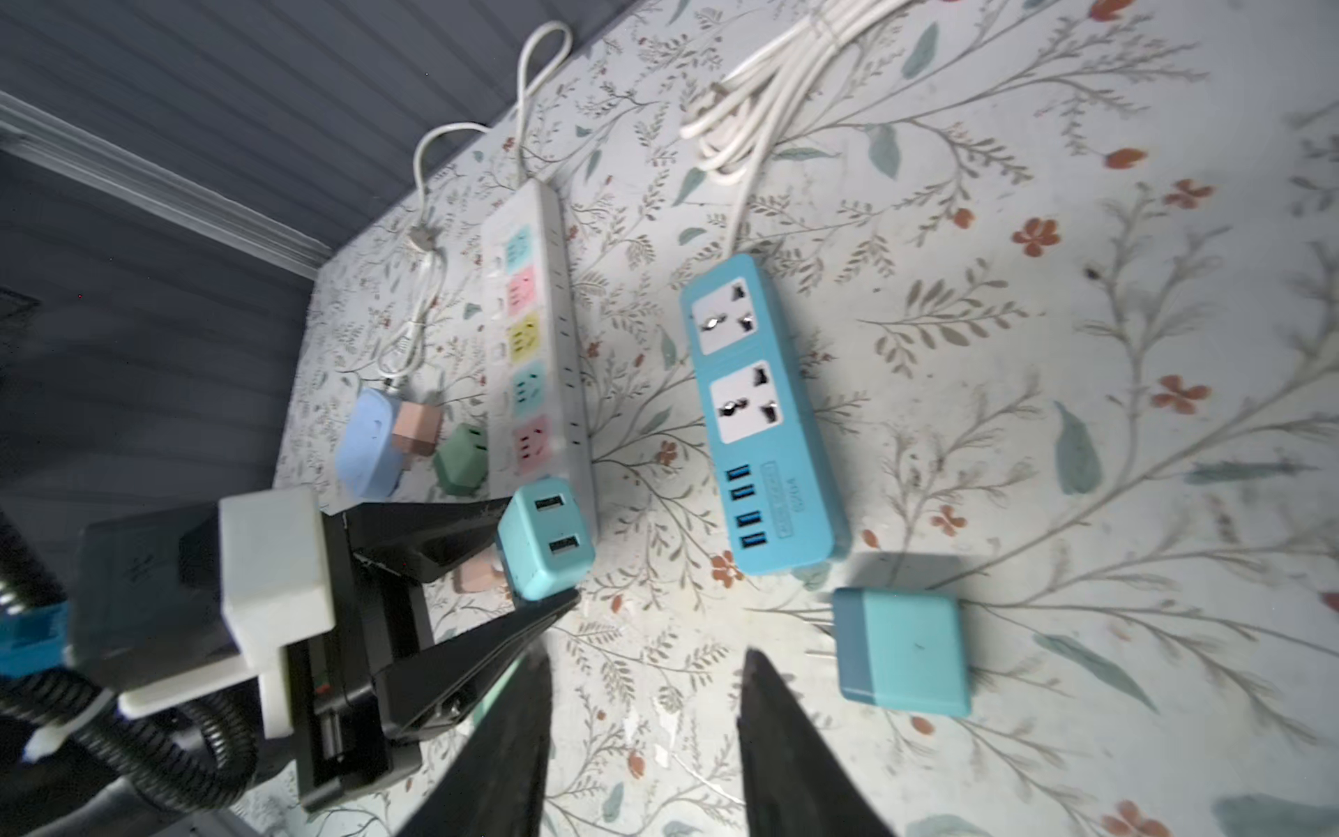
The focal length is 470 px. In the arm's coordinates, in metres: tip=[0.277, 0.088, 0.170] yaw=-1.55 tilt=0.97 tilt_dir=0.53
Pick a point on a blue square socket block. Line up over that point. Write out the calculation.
Blue square socket block: pixel (899, 632)
Going straight down, the gripper lands at: (825, 624)
Gap right in the image ≈ 0.029 m
Gap up in the image ≈ -0.002 m
Image right, in the arm's axes = (cos(yaw), sin(yaw)) = (cos(-1.55), sin(-1.55)) = (0.021, -1.000)
Image up, in the arm's axes = (-sin(yaw), cos(yaw)) = (1.000, 0.021)
Move = gap right × image right + gap up × image up = 0.029 × (0.021, -1.000) + (-0.002) × (1.000, 0.021) = (-0.001, -0.029) m
Goal = tip + move = (0.277, 0.088) + (-0.001, -0.029) = (0.276, 0.059) m
Length of the move = √((-0.001)² + (-0.029)²) = 0.029 m
Lined up to begin with (within 0.02 m)? 0.029 ≥ 0.02, so no
